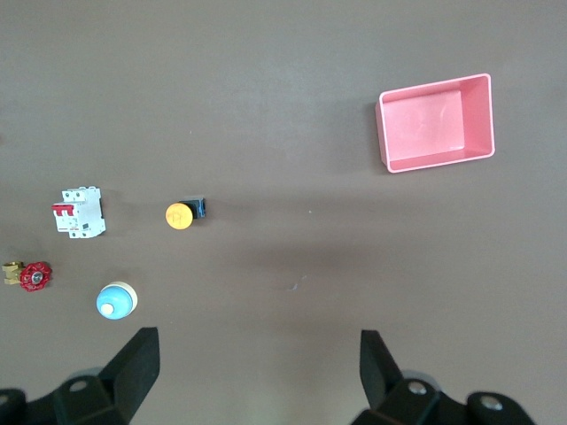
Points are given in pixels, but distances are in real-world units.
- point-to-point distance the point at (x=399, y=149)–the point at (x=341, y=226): 0.151 m
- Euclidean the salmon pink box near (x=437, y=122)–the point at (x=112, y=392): 0.538 m
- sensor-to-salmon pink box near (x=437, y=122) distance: 0.521 m
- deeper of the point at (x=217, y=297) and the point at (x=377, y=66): The point at (x=217, y=297)
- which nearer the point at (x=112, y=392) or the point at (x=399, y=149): The point at (x=112, y=392)
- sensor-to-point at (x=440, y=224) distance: 0.555 m
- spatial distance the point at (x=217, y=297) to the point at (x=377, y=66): 0.460 m
